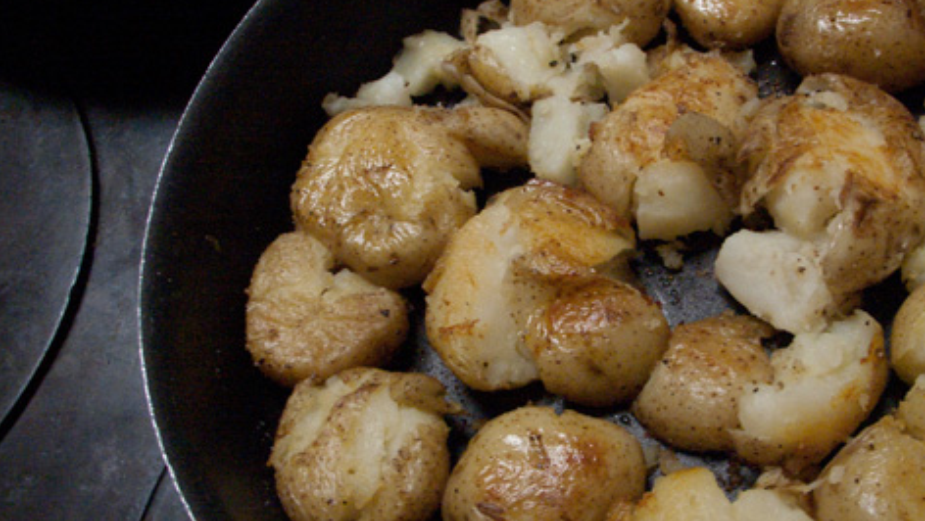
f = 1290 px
Can you tell me which is farther away, point 206,32 or the golden brown potato near 827,200? -> point 206,32
From the viewpoint of this shot, is point 375,426 under 60 centimetres away? -> yes
For this image, determine the depth of point 767,8. -> 37.2 centimetres
What distance is point 886,22 from the camera at? -> 34.8 centimetres
How far is point 767,8 away from the golden brown potato near 827,200? -> 8.1 centimetres
